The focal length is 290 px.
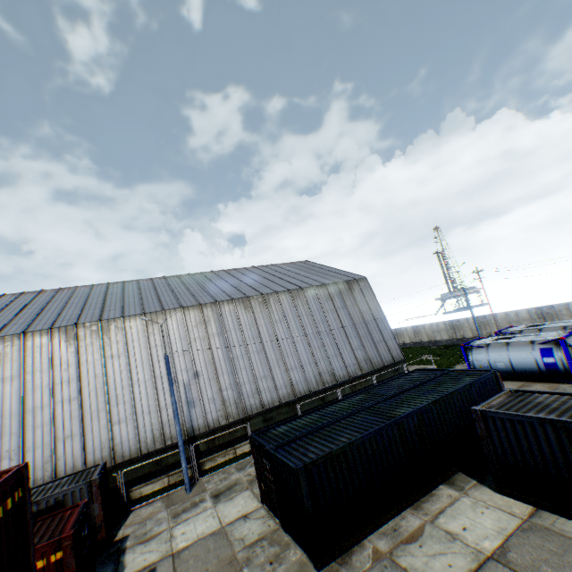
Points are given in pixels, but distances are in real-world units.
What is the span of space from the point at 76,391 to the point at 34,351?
3.84 m

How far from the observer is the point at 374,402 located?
14.4 metres

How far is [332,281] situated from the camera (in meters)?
31.5

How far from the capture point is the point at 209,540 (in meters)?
11.6

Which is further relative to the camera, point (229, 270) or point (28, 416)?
point (229, 270)

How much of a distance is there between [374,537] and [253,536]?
4.73 m

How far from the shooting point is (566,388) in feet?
58.9

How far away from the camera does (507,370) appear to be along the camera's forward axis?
70.6 feet

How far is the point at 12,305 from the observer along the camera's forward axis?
81.2 ft

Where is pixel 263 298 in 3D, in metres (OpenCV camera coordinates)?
(-2.14, 1.21, 26.80)

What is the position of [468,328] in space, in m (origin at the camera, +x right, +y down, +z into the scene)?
(25.82, 6.00, 40.41)

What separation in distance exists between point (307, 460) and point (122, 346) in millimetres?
16706

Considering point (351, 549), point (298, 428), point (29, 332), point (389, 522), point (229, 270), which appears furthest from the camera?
point (229, 270)

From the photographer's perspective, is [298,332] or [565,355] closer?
[565,355]

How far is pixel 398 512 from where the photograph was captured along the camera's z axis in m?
10.6

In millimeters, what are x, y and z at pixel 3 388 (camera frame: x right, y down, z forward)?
(-17262, 6245, 17453)

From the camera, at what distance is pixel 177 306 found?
78.6 ft

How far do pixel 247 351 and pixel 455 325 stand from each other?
33.5 metres

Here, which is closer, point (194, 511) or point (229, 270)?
point (194, 511)

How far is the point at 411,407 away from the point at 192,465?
13211mm

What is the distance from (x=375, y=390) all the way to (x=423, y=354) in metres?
28.2

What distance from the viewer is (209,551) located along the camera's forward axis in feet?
36.0

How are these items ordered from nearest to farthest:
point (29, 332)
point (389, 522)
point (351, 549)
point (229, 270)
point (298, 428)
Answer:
1. point (351, 549)
2. point (389, 522)
3. point (298, 428)
4. point (29, 332)
5. point (229, 270)
